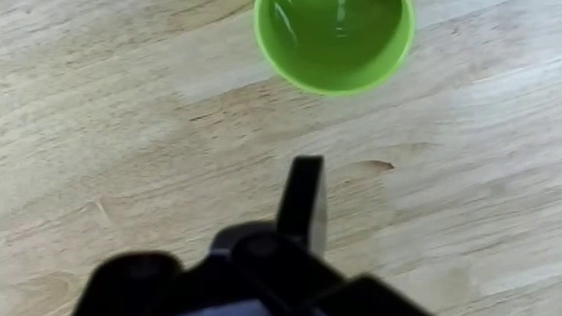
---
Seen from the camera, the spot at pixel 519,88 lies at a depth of 46 centimetres.
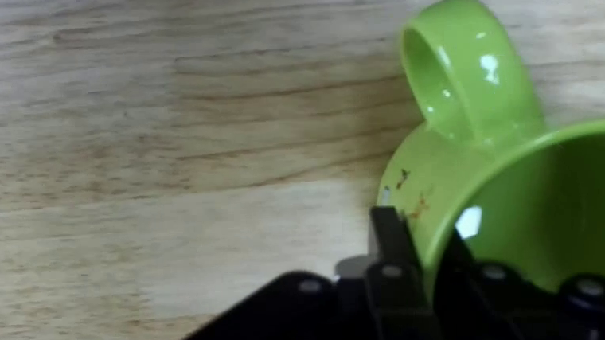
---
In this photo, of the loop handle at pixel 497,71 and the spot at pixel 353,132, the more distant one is the spot at pixel 353,132.
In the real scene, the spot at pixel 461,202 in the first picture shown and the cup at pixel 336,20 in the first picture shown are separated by 19 centimetres, point to point.
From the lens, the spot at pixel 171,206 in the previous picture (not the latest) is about 54 centimetres away.
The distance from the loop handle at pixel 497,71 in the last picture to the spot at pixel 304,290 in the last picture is 7 centimetres.
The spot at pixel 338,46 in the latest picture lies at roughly 22 centimetres from the camera.
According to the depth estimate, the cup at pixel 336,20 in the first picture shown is 43 centimetres from the camera.
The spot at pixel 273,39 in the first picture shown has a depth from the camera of 37 centimetres.
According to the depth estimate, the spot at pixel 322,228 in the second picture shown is 23 centimetres from the camera.
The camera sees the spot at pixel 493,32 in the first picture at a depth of 44 centimetres.
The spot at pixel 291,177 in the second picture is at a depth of 23 centimetres.
